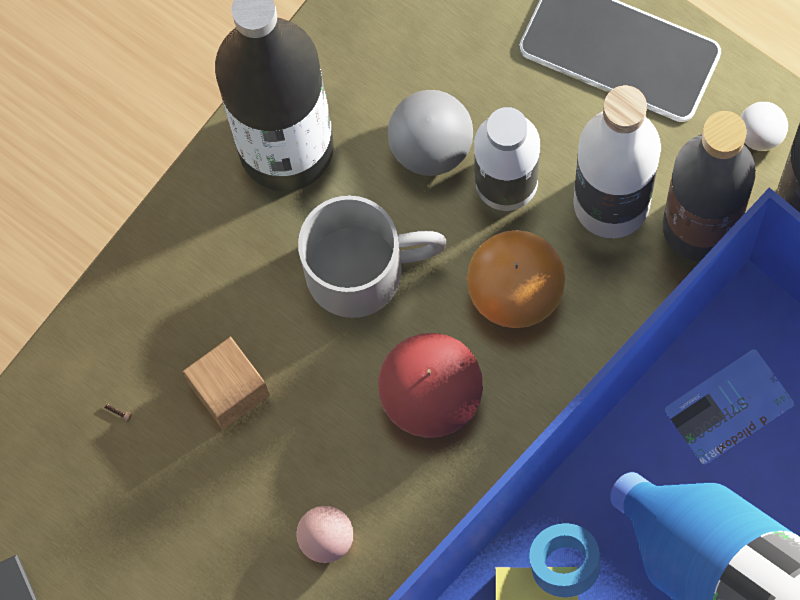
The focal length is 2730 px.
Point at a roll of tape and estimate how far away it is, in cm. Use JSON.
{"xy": [555, 542], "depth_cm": 203.2}
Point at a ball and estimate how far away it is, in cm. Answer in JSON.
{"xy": [430, 132], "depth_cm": 209.0}
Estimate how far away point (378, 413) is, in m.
2.102
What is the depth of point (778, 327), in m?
2.105
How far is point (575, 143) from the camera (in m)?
2.152
